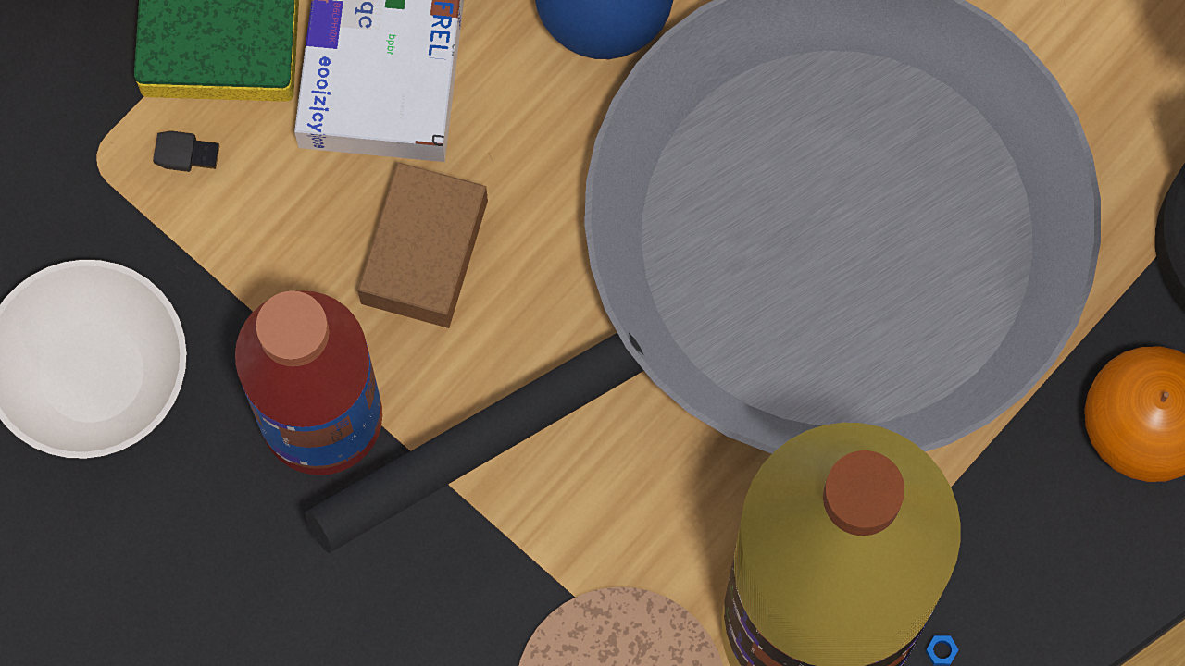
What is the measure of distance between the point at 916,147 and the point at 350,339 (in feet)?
1.038

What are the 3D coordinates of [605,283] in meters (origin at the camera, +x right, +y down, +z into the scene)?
(0.006, -0.023, 1.655)

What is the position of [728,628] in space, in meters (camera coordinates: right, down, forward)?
(0.061, 0.132, 1.601)

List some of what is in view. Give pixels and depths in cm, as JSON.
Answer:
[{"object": "bottle", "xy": [309, 381], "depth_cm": 154.3}, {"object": "nut", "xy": [937, 659], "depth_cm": 164.8}]

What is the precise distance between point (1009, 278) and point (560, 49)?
24.2cm

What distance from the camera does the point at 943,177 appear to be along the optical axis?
67.23 inches

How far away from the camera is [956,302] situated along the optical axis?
169.2 centimetres

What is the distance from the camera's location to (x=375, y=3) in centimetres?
170.5

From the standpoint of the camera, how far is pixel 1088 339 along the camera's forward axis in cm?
169.3

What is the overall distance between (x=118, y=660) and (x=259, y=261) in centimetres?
20.1

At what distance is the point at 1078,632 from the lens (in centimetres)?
165.8

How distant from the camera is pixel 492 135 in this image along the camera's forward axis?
5.634 feet

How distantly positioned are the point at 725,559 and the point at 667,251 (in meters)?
0.150

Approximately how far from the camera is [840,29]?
171.4 centimetres

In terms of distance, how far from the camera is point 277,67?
1697mm
